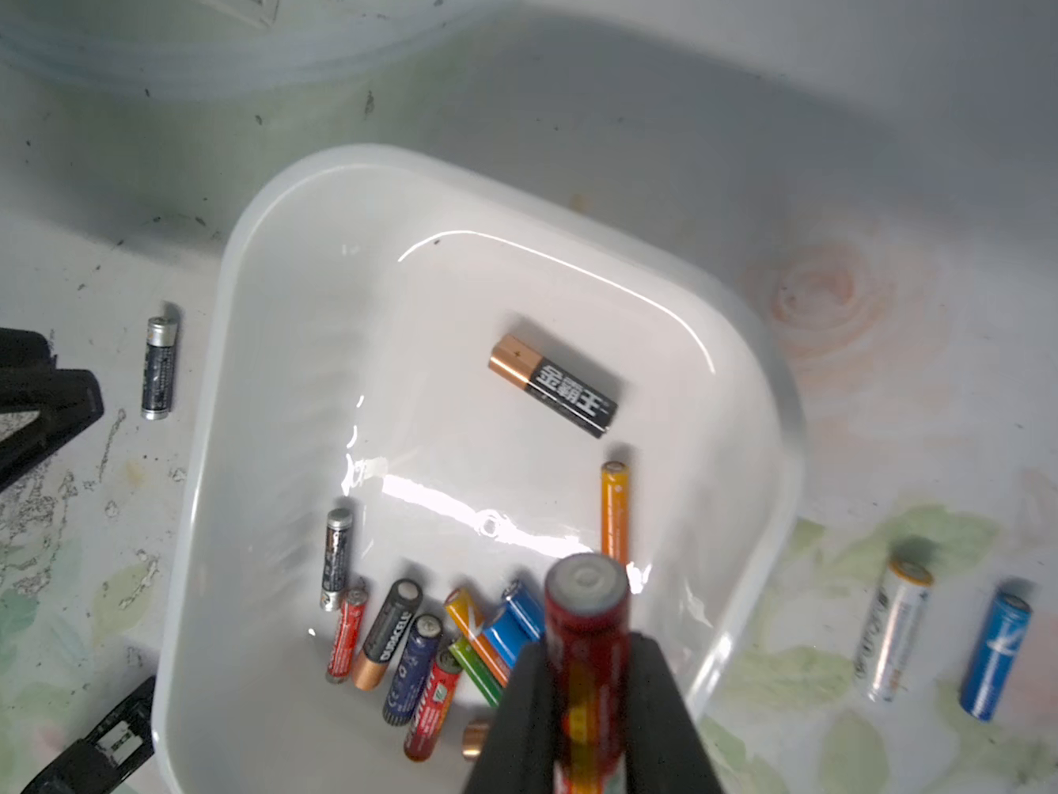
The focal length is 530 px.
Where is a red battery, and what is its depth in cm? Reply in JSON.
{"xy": [587, 588], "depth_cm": 8.3}
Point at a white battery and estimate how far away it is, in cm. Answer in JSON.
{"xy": [898, 605], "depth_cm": 18.6}
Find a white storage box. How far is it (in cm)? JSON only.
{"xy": [392, 258], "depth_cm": 20.9}
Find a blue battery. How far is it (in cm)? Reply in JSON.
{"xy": [1009, 614], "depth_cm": 18.4}
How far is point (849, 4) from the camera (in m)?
0.165
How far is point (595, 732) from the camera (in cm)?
8.1
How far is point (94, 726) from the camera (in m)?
0.298
